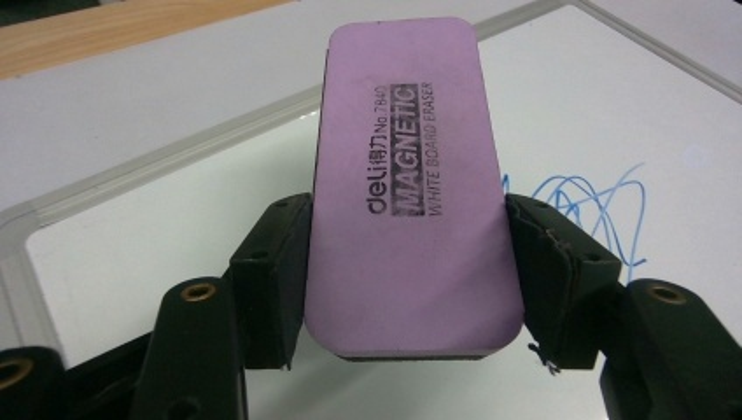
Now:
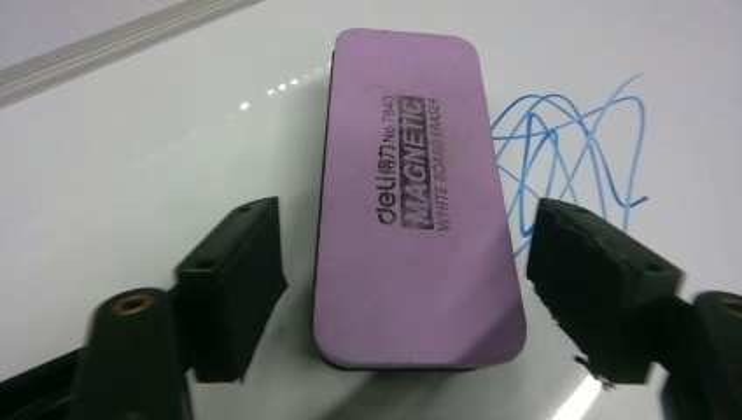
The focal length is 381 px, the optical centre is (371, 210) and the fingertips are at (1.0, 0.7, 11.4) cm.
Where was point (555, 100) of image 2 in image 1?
[577, 181]
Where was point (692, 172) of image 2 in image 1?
[680, 242]
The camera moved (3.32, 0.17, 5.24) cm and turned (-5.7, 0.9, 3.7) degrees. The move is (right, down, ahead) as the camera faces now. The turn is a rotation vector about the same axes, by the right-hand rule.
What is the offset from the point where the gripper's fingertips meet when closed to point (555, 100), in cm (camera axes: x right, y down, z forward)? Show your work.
Same point in image 1: (577, 181)
Lens distortion: small
Corrected for the turn = (577, 181) rotated by (5.7, -0.9, -3.7) degrees = (569, 130)
Parallax in y = 130 - 100 = 30 px
Pixels from centre = 130 - 210 = -80 px
Depth = (focal length * move down - pixels from centre * move ahead) / parallax = (381 * 0.17 - (-80) * 5.24) / 30 = (64.77 - (-419.2)) / 30 = 483.97 / 30 = 16.1 cm
Right of the camera = (x - centre x) * depth / focal length = (555 - 371) * 16.1 / 381 = 7.8 cm
Down from the camera = (y - centre y) * depth / focal length = (100 - 210) * 16.1 / 381 = -4.6 cm
Offset = (right, down, depth) - fingertips = (7.8, -4.6, 16.1) - (1.0, 0.7, 11.4) = (6.8, -5.3, 4.7) cm
Between the fingers? no
